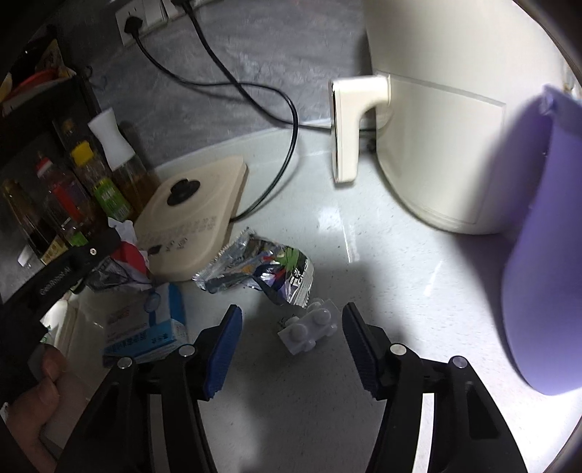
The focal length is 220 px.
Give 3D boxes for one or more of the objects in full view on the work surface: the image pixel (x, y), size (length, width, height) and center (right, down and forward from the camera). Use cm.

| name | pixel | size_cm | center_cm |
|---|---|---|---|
| crumpled snack wrapper | [284, 273] | [8.0, 6.0, 4.2] | [-2.5, 3.5, 17.1] |

